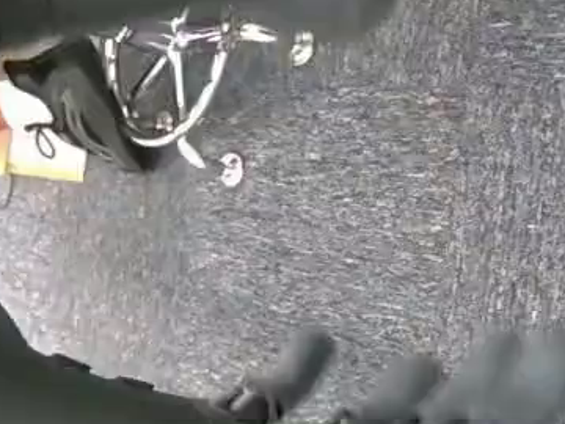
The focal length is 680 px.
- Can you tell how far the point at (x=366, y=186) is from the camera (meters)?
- 0.840 meters
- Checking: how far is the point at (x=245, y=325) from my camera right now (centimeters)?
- 100.1 centimeters
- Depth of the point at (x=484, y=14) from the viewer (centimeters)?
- 72.8 centimeters
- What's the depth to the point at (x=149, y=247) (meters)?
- 1.207 meters
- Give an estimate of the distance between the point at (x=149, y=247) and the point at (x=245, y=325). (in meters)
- 0.283 meters
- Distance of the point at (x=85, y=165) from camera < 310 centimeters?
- Yes
